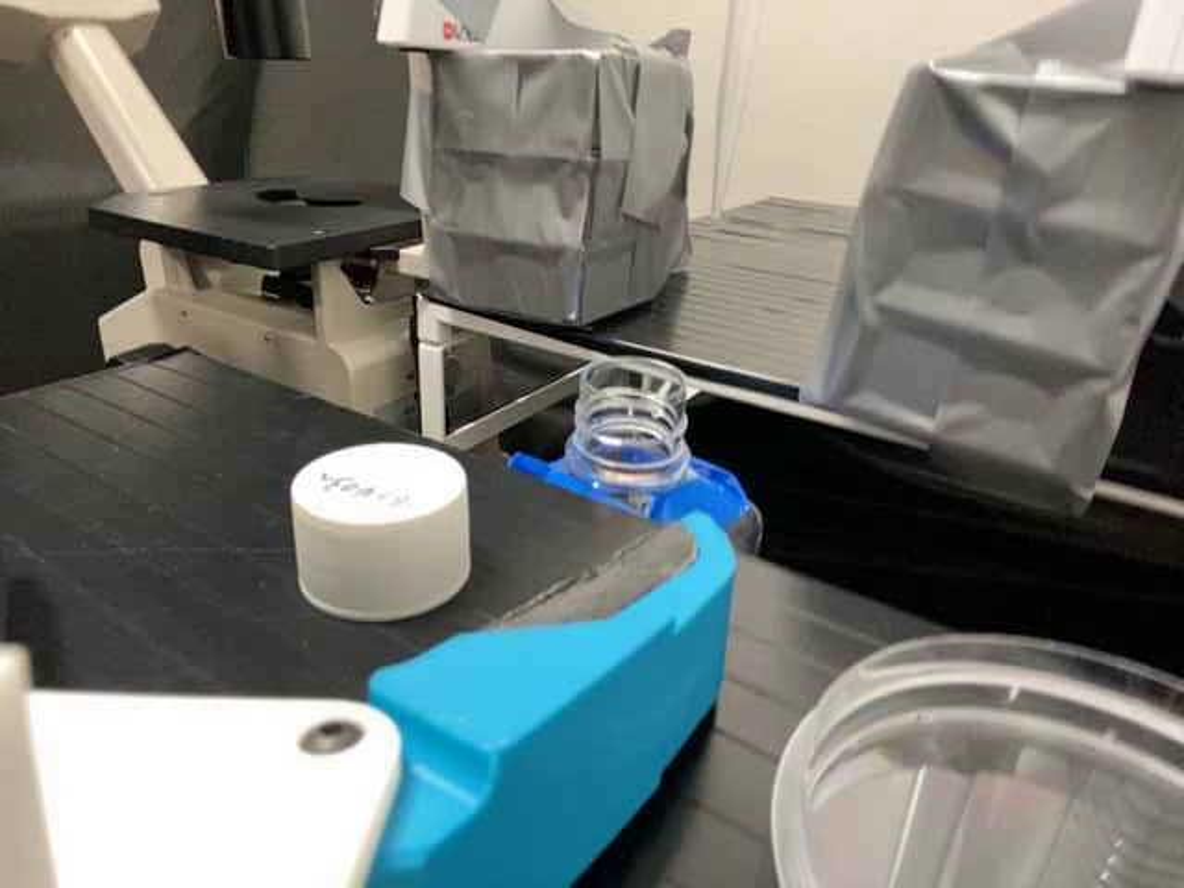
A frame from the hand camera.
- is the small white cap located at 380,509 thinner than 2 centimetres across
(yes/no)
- No.
